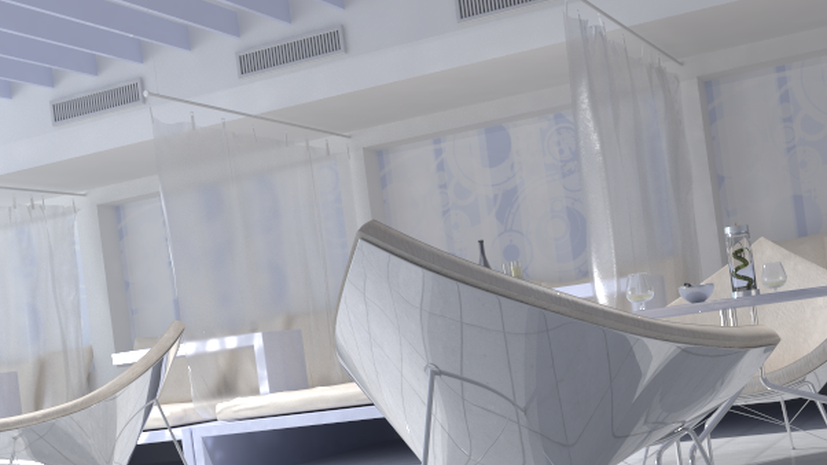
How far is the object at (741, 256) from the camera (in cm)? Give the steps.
Edges: (736, 225), (745, 295)
Physical size ≈ 17.9 cm
Size in pixels = sqrt((745 - 736)^2 + (295 - 225)^2) = 71 px
Focal length ≈ 1220 px
Depth = focal length * physical size / size in pixels = 1220 * 17.9 / 71 = 307.6 cm
